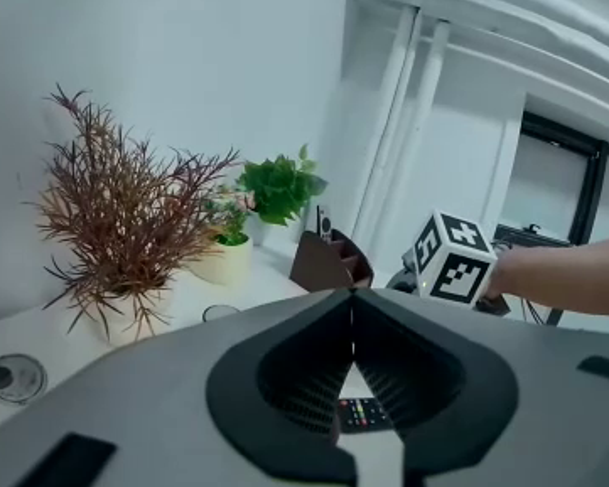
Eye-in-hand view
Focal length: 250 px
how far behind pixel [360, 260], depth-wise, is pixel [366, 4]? About 41.1 cm.
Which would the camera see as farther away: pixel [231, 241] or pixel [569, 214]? Looks like pixel [569, 214].
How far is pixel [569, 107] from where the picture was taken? 91.3 cm.
